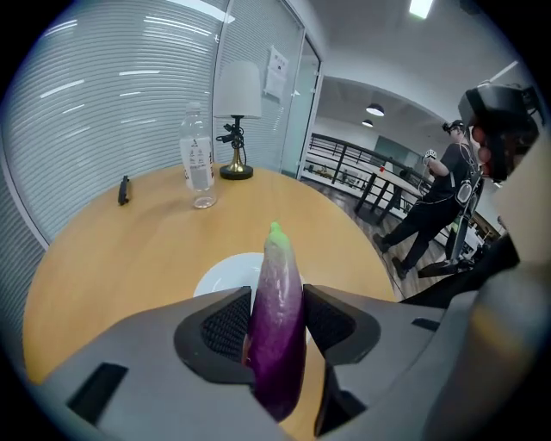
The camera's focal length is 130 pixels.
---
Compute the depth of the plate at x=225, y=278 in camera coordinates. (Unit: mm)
The camera is 164 mm from the plate at x=225, y=278.

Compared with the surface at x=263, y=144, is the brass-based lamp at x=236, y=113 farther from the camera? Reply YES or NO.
NO

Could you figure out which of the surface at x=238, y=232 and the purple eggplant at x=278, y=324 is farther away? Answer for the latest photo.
The surface at x=238, y=232, I'd say.

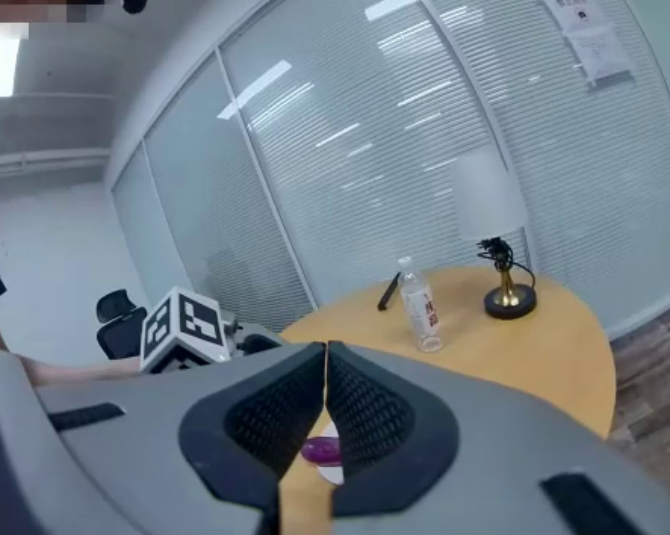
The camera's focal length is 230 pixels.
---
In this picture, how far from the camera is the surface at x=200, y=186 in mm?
Maybe 1372 mm.

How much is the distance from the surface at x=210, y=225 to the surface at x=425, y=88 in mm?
It's about 1506 mm.

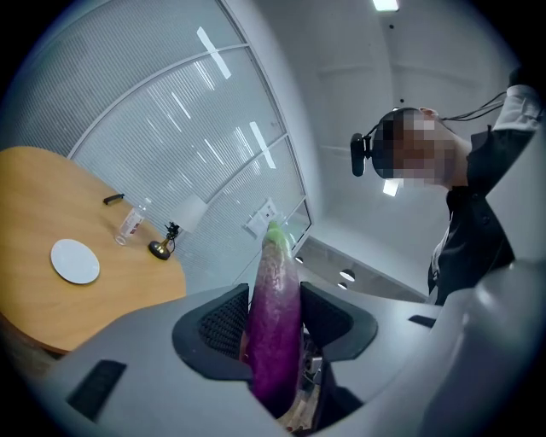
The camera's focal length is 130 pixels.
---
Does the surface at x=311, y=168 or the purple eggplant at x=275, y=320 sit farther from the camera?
It's the surface at x=311, y=168.

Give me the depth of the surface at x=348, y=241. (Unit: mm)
It's about 2258 mm away.

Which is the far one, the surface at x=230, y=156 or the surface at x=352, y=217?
The surface at x=352, y=217 is the farther one.

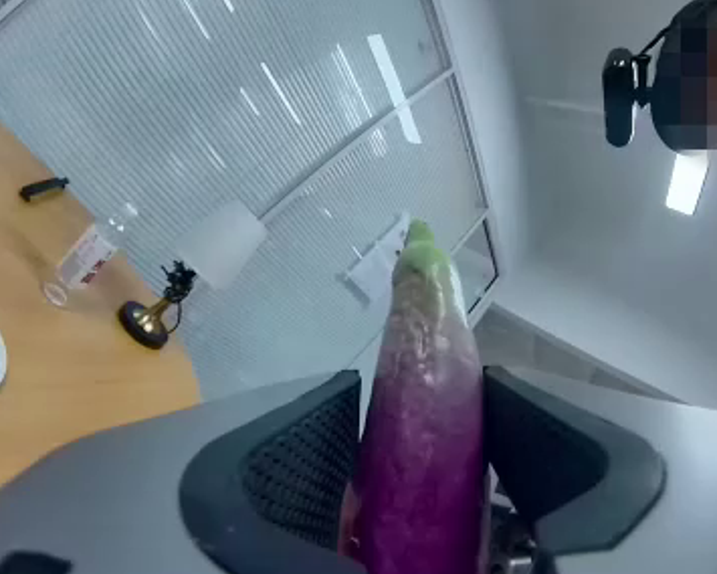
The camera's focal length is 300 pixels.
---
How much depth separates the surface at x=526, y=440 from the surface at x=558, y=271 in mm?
2348 mm, approximately.

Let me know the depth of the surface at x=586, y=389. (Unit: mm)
Approximately 69 mm.

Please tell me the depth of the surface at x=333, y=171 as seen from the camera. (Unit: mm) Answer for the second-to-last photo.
Somewhere near 2228 mm.

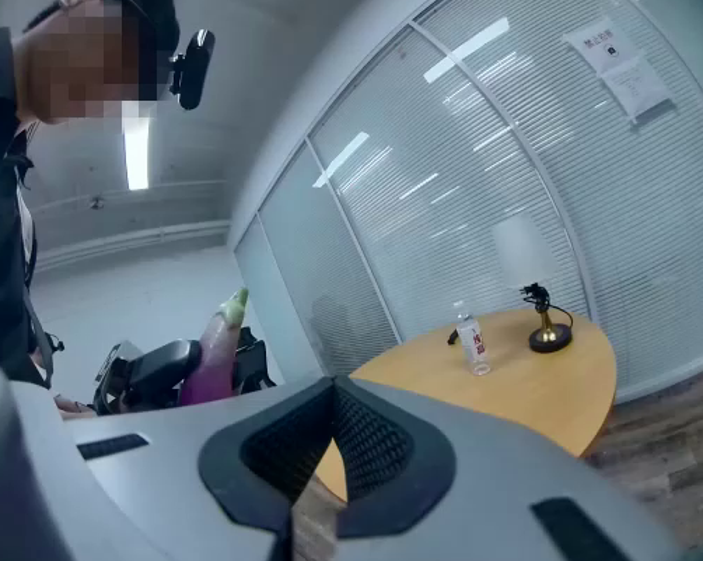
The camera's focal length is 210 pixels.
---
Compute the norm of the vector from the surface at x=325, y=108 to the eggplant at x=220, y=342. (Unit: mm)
It's about 1775 mm.

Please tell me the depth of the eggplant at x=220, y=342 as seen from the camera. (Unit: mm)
It's 154 mm away.

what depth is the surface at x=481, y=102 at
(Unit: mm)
764 mm from the camera.

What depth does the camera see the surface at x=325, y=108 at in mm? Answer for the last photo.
Estimated at 1312 mm.

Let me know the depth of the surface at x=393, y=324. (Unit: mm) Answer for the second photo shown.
689 mm, roughly.

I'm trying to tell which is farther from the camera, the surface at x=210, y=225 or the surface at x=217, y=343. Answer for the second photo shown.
The surface at x=210, y=225, it's more distant.

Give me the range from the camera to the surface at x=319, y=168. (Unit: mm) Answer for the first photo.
The camera is 2508 mm from the surface at x=319, y=168.

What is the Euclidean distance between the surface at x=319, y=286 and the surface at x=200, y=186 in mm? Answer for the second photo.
They're about 1072 mm apart.

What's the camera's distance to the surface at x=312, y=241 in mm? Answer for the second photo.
Its depth is about 1199 mm.

